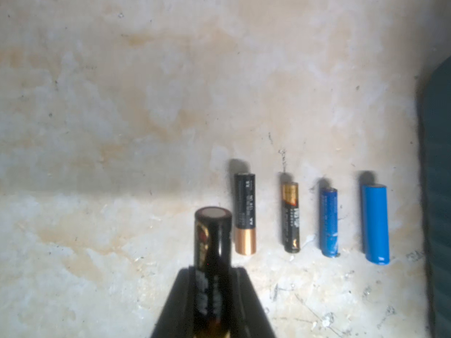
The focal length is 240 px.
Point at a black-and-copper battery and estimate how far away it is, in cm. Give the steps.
Position in the image: (244, 212)
Edges: (244, 173), (245, 255)
Size in pixels = √((245 - 244)² + (255 - 173)²) = 82 px
Real size ≈ 4.9 cm
Distance from the camera = focal length × real size / size in pixels = 240 × 4.9 / 82 = 14.3 cm
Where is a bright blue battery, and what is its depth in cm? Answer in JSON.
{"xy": [375, 222], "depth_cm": 16.0}
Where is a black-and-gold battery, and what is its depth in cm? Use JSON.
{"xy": [213, 244], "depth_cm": 8.0}
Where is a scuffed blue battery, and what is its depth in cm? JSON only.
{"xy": [329, 222], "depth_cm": 16.1}
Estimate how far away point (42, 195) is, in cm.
15.8
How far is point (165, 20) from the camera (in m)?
0.163
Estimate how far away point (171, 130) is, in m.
0.163
